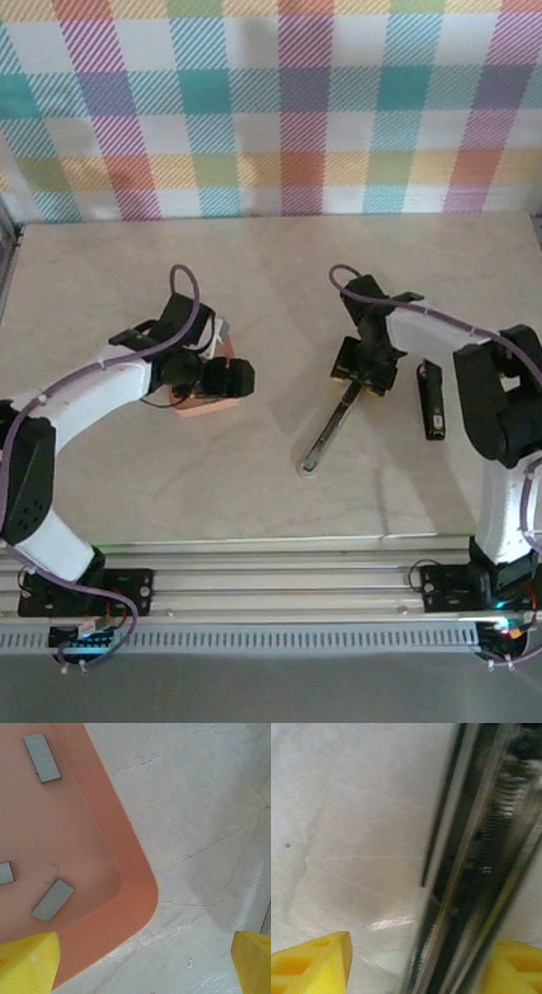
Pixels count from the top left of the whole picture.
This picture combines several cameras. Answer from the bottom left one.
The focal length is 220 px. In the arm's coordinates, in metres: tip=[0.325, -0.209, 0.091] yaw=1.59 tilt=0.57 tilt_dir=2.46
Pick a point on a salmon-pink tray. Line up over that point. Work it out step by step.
Salmon-pink tray: at (130, 875)
Going straight down, the gripper lands at: (115, 913)
Gap right in the picture ≈ 0.013 m
Gap up in the picture ≈ 0.023 m
Picture right, in the arm's axes = (cos(yaw), sin(yaw)) = (cos(1.59), sin(1.59)) = (-0.019, 1.000)
Picture up, in the arm's axes = (-sin(yaw), cos(yaw)) = (-1.000, -0.019)
Move = gap right × picture right + gap up × picture up = 0.013 × (-0.019, 1.000) + 0.023 × (-1.000, -0.019) = (-0.023, 0.013) m
New position = tip + move = (0.325, -0.209) + (-0.023, 0.013) = (0.302, -0.196) m
Length of the move = √((-0.023)² + 0.013²) = 0.026 m
Lined up before the move (within 0.02 m)? 0.026 ≥ 0.02, so no
